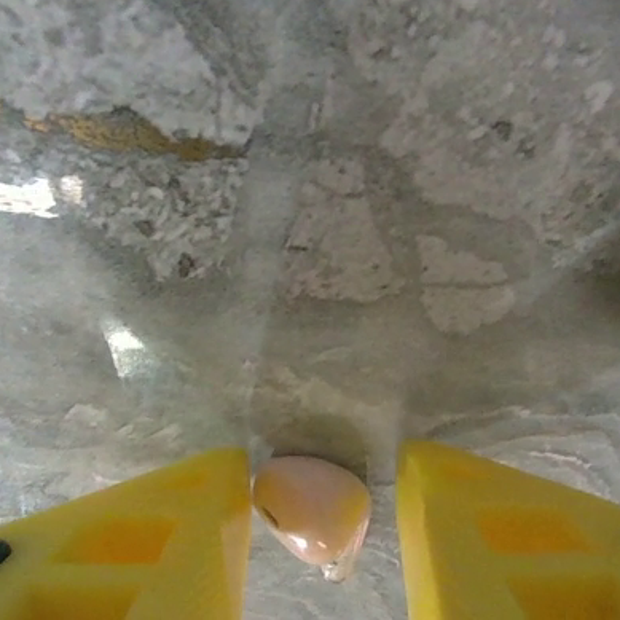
For the tiny pale pink earbud, the width is 1.4 cm.
The tiny pale pink earbud is at a depth of 8.9 cm.
The estimate for the length of the tiny pale pink earbud is 2.0 cm.
